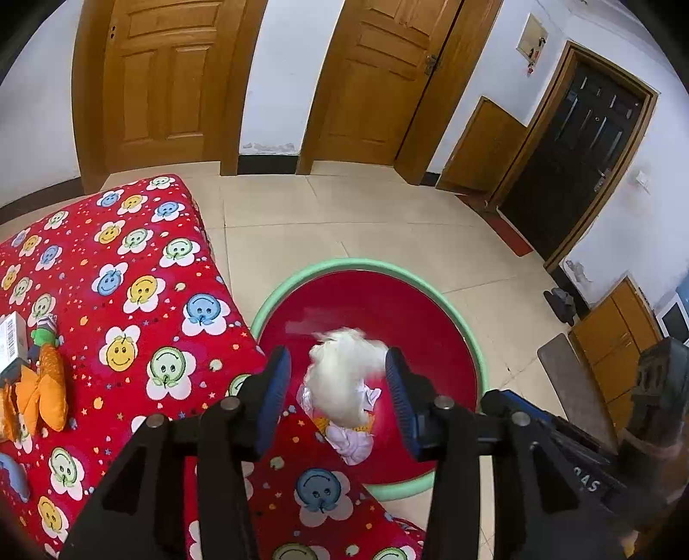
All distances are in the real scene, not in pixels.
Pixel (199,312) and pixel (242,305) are 70 centimetres apart.
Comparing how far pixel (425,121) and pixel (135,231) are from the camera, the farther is pixel (425,121).
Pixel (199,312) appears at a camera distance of 17 centimetres.
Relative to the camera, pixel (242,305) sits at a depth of 84 centimetres.
